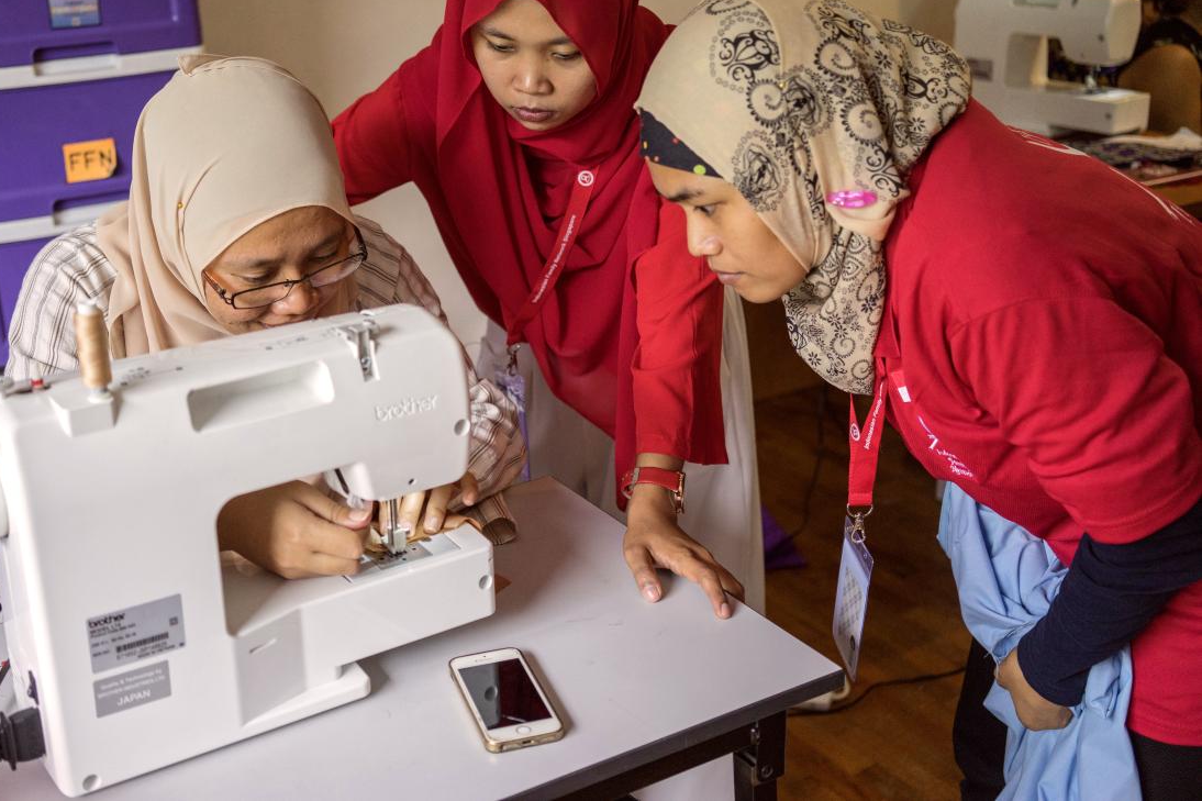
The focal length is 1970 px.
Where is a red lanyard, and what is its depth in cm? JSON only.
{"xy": [555, 256], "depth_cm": 212.9}
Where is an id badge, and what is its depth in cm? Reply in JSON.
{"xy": [850, 597], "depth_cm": 174.6}
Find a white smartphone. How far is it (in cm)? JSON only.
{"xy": [505, 700], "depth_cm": 155.1}
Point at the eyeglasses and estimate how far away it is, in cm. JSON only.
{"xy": [289, 282], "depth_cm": 177.4}
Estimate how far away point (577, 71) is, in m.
1.994
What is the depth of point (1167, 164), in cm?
286.2
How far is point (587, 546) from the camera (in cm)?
178.7
